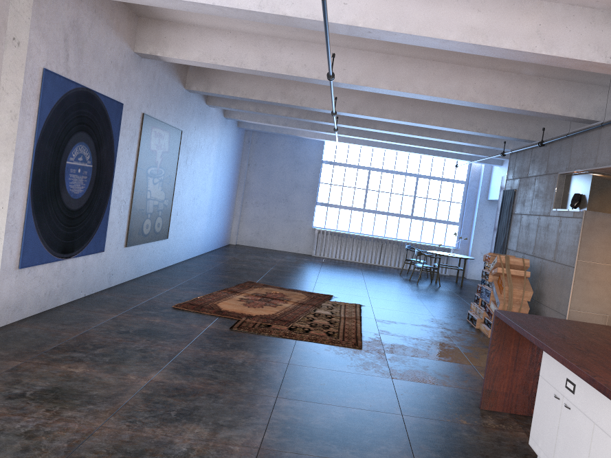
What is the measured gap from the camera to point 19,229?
6530mm

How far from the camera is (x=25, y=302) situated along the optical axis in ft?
22.6

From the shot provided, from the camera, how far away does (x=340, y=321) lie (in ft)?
29.5

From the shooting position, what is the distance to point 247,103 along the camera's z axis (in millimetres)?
13514

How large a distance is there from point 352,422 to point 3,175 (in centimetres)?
418

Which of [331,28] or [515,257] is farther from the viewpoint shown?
[515,257]

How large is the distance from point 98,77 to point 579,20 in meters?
5.68

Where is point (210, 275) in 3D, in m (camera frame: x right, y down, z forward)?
(-1.82, 0.90, 11.91)

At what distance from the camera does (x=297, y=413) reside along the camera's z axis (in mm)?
4983

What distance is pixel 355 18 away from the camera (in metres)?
5.86

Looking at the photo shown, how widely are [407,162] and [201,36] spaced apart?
11.2 m

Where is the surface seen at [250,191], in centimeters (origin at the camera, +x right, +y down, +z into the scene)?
(-171, -118, 1917)

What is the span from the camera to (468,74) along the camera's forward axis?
863cm

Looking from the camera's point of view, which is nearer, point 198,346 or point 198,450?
point 198,450

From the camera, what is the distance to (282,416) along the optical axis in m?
4.88

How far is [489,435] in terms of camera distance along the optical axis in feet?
16.4

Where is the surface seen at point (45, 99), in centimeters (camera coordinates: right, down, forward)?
(-274, -136, 663)

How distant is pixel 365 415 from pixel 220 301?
14.6 feet

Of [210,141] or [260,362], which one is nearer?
[260,362]

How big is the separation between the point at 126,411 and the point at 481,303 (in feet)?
23.7

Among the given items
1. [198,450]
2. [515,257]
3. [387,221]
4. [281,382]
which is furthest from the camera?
[387,221]

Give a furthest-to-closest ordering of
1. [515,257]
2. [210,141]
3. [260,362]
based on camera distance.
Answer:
[210,141]
[515,257]
[260,362]

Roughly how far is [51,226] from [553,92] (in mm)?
6900
